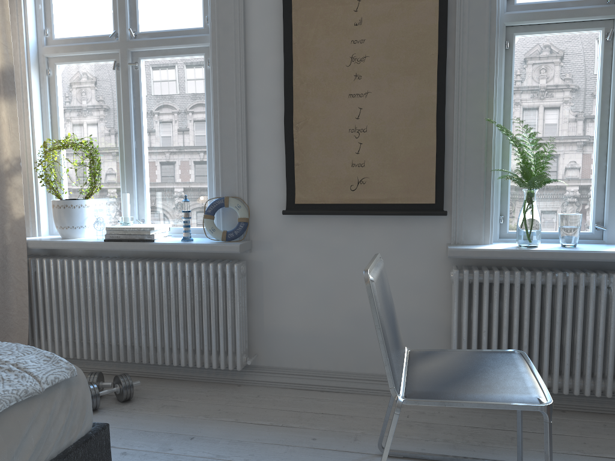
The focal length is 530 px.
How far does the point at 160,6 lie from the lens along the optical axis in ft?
9.29

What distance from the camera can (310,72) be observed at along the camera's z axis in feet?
8.30

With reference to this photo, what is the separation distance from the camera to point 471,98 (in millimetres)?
2406

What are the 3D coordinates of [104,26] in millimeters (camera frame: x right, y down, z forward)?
(-1112, -1172, 2912)

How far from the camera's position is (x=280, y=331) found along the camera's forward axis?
275 centimetres

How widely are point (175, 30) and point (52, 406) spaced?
208 cm

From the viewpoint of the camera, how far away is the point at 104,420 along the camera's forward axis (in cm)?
236

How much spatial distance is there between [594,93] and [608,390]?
1.32 metres

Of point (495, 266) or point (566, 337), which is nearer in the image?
point (566, 337)

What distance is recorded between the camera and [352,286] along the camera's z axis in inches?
104

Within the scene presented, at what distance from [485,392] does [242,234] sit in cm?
154

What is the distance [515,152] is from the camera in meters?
2.53

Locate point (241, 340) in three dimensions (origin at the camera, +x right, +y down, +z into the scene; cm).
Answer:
(-33, 51, 269)

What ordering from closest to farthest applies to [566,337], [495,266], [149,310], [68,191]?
1. [566,337]
2. [495,266]
3. [149,310]
4. [68,191]

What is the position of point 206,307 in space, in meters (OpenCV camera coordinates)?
(-0.51, 0.34, 2.67)

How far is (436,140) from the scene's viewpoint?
2445 millimetres

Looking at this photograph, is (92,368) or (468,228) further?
(92,368)

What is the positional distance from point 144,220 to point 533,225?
1.99 metres

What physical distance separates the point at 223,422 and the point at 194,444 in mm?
217

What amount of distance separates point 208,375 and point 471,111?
6.10 ft

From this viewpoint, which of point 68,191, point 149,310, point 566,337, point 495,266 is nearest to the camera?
point 566,337

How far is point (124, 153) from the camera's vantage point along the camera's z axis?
2919 mm

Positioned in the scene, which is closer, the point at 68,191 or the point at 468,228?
the point at 468,228
